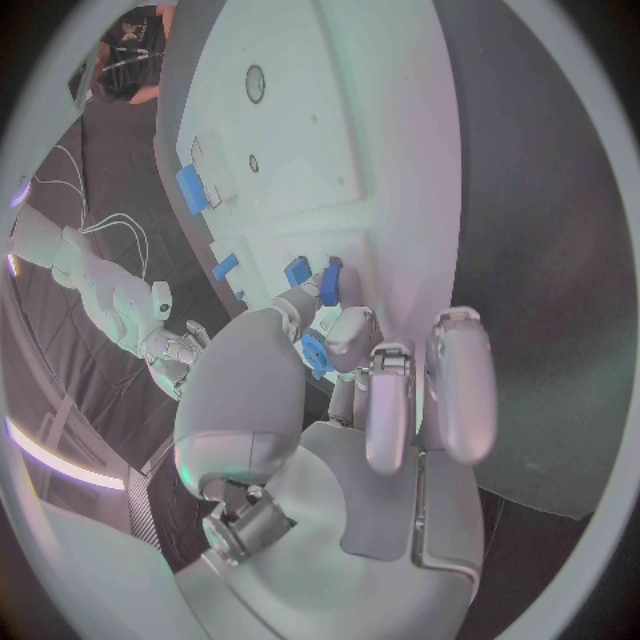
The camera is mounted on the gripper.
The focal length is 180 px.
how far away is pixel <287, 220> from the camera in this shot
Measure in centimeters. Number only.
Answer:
14.1
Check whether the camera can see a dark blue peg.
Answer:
yes
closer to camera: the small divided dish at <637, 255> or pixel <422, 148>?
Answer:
no small divided dish in view
